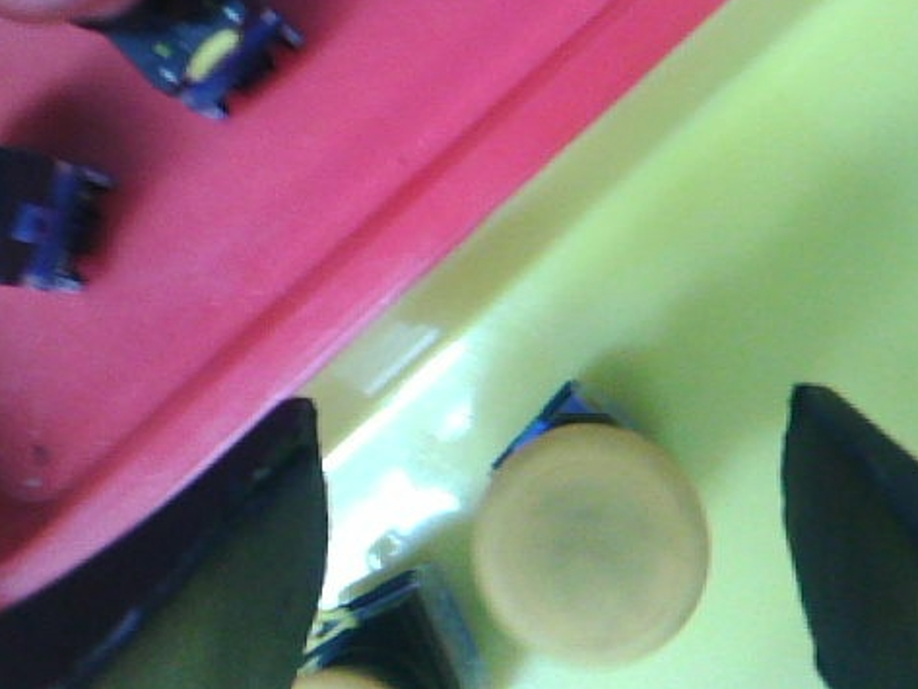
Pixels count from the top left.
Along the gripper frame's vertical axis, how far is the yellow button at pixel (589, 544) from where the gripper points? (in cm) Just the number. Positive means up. -3.4
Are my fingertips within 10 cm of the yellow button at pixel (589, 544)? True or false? True.
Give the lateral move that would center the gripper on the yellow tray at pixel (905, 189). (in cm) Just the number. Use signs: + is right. 8.1
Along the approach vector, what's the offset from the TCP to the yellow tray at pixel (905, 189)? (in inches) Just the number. 4.7
